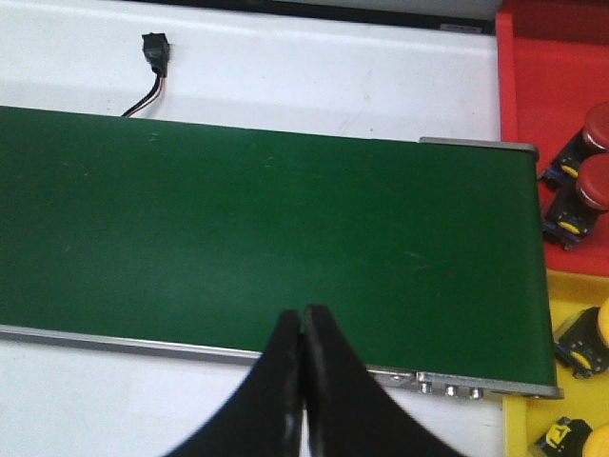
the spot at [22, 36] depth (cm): 44
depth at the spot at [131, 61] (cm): 43
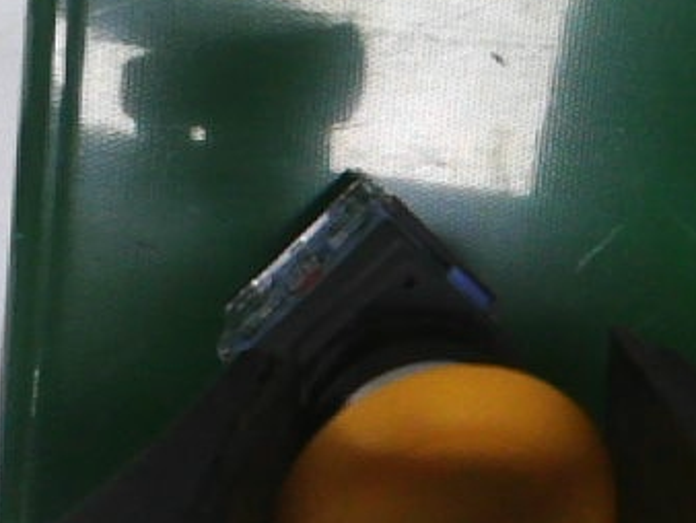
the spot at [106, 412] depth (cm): 19
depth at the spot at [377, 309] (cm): 15
